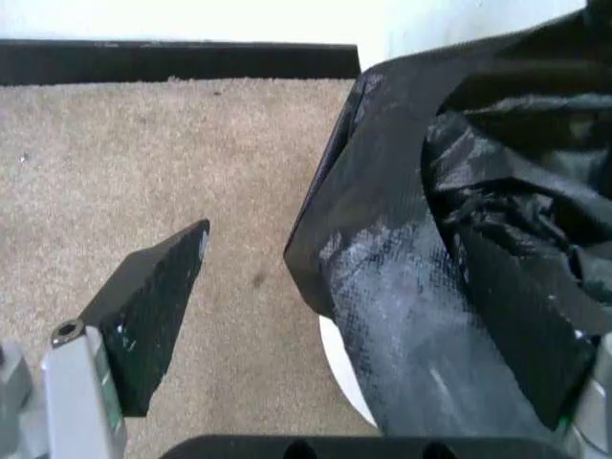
Which object, the spot at <240, 54> or the spot at <37, 185>, has more distance to the camera? The spot at <240, 54>
Is the spot at <294, 100> at a shallower depth than the spot at <305, 325>? Write 1 for yes and 0 for no. 0
Determine whether the spot at <84, 19> is located at a distance greater than 0.6 m from the camera. Write 1 for yes and 0 for no. 0
Please compare the spot at <325, 95> and the spot at <327, 377> and say which is nearer to the camera. The spot at <327, 377>
